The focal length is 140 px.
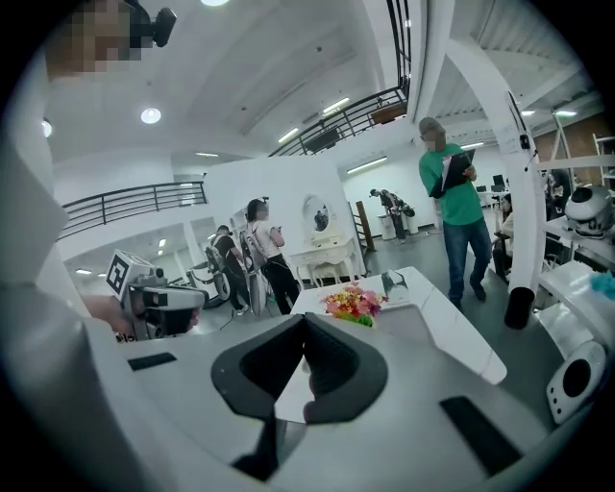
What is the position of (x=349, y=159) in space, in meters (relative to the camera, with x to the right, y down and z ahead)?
(1.100, -2.164, 3.399)

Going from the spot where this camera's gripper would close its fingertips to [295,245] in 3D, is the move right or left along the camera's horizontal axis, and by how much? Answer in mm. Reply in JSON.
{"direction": "left", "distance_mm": 201}

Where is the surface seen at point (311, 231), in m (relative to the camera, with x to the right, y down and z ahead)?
(0.081, -0.202, 2.437)

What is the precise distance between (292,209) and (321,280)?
4.435 ft

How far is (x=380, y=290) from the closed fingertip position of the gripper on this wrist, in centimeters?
67.0

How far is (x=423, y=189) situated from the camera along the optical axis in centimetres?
330.1

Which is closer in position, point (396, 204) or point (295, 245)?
point (295, 245)

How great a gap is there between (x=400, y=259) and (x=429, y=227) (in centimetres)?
219.9

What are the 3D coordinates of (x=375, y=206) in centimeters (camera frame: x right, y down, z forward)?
(208.1, -112.8, 411.8)

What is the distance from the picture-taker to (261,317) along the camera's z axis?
2082mm

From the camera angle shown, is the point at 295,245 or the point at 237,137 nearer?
the point at 295,245

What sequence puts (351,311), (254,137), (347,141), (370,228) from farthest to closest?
1. (254,137)
2. (370,228)
3. (347,141)
4. (351,311)

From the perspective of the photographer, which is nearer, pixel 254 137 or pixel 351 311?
pixel 351 311

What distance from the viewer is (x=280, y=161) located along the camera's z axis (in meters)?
2.422

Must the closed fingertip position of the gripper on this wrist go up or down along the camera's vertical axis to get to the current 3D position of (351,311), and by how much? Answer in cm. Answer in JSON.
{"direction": "down", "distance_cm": 12.4}

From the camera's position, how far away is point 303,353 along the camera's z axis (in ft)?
0.311

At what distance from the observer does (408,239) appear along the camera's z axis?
330.3 cm

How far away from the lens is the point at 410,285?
0.575 metres

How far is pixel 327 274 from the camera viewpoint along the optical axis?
2.284 meters

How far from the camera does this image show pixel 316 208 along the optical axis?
2.320 meters

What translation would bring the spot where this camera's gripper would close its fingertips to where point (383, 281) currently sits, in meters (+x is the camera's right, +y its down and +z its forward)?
(0.356, 0.120, 0.496)

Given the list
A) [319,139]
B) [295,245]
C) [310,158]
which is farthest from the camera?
[319,139]

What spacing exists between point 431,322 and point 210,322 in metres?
3.103

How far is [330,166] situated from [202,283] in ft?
11.561

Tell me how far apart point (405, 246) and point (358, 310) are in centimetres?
341.3

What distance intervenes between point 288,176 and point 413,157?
11.915 feet

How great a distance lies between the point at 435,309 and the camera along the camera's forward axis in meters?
0.390
